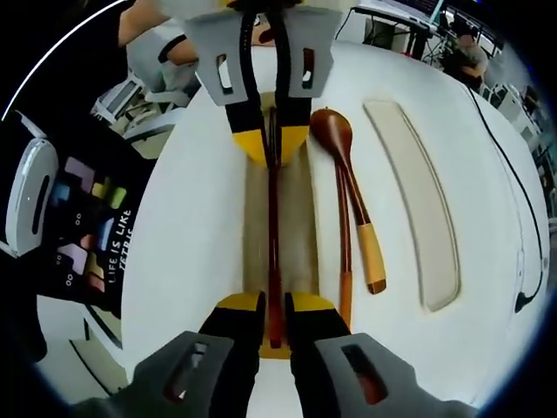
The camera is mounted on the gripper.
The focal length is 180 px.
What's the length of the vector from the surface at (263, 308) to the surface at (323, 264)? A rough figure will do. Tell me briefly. That's roughly 58 millimeters.
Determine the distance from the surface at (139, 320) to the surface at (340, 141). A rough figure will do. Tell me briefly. Best guess: 272 millimeters.
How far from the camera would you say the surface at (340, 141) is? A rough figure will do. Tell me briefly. About 150 millimeters from the camera.
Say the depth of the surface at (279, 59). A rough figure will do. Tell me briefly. The depth is 87 millimeters.
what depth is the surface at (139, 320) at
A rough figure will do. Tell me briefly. The camera is 128 millimeters from the surface at (139, 320).
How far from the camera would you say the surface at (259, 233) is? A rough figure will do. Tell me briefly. Close to 142 millimeters.
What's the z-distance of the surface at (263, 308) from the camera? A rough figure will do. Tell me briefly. That's 93 millimeters.
